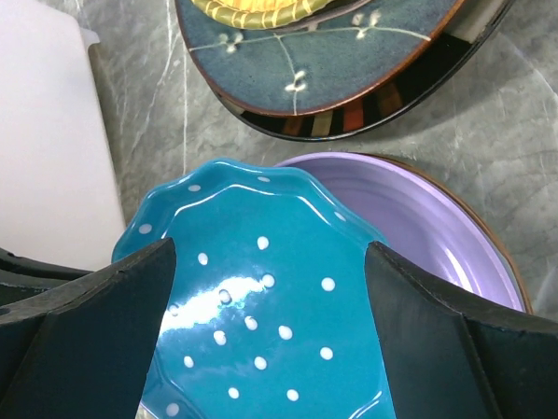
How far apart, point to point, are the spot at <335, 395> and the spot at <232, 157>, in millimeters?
187 mm.

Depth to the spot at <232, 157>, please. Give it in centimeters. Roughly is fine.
30 cm.

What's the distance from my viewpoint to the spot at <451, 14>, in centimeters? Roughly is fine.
15 cm.

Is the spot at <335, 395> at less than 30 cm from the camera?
Yes.

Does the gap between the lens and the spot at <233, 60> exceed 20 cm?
Yes.

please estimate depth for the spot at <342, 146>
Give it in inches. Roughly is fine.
9 in.

